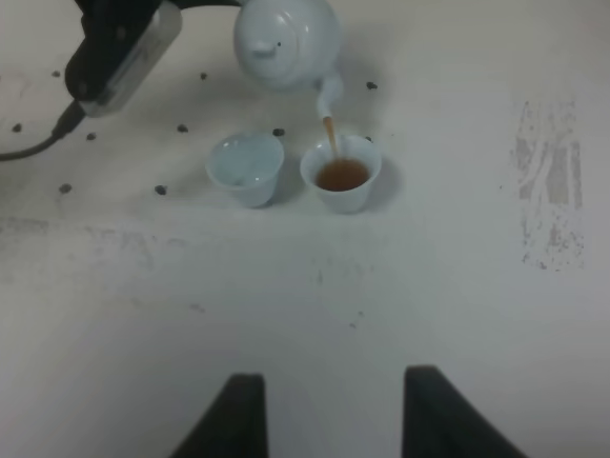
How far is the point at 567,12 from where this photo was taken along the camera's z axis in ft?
1.93

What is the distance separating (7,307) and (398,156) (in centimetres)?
31.5

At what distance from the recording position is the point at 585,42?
1.834ft

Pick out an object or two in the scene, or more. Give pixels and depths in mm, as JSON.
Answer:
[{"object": "spout", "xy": [331, 93], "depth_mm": 486}]

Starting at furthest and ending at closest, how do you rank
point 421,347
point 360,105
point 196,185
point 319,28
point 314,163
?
point 360,105 > point 196,185 > point 314,163 > point 319,28 > point 421,347

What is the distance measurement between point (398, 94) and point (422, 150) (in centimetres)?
7.2

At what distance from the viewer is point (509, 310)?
1.324ft

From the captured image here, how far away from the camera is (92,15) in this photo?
385 millimetres

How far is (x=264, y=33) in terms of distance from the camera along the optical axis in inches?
16.40

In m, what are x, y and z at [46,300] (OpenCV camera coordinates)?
(-0.187, 0.052, 0.462)

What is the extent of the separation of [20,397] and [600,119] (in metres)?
0.47

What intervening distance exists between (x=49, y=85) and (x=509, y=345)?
1.628 feet

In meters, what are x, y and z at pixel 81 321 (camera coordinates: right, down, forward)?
(-0.157, 0.065, 0.446)

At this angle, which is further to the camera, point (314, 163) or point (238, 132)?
point (238, 132)

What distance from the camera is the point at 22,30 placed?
70.5 cm

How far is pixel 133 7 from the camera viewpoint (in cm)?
37.7

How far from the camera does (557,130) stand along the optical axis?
1.634 ft

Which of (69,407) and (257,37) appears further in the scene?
(257,37)
